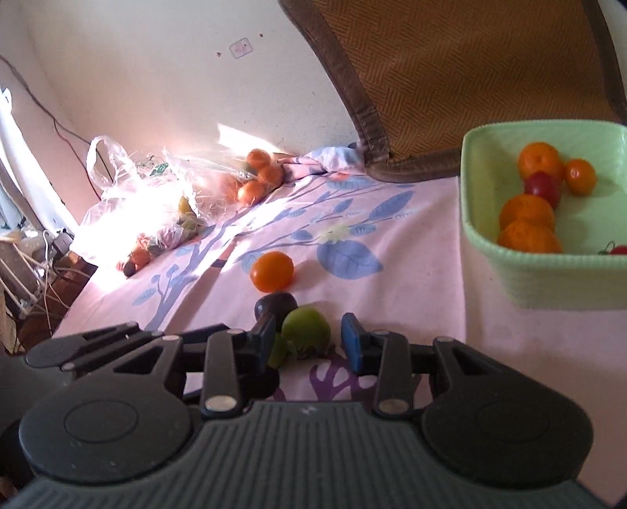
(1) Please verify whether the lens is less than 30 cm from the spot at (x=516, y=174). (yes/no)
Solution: yes
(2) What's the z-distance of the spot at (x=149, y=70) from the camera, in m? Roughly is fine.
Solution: 0.39 m
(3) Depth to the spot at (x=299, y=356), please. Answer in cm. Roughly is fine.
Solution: 16 cm
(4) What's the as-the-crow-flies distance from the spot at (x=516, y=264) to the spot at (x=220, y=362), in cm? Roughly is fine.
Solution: 12 cm
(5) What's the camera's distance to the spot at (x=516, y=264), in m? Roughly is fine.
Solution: 0.10 m
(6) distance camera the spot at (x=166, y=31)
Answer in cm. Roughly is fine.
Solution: 33 cm
